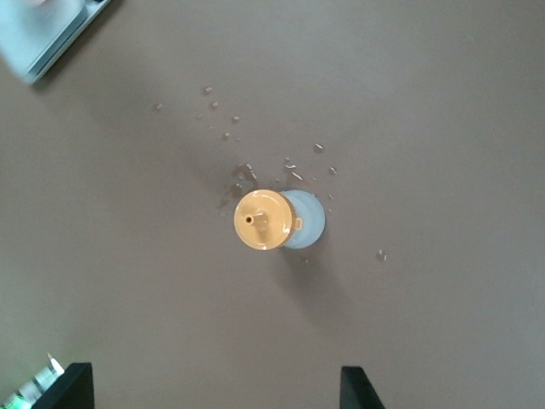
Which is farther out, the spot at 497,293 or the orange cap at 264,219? That's the spot at 497,293.
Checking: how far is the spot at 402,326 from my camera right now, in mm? It's 487 millimetres away.
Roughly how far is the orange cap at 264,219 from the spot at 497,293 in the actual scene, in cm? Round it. Roughly 29 centimetres.
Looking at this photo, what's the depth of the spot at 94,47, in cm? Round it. That's 60 centimetres.
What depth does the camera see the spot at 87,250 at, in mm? It's about 593 millimetres away.
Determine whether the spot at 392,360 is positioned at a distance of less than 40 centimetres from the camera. No
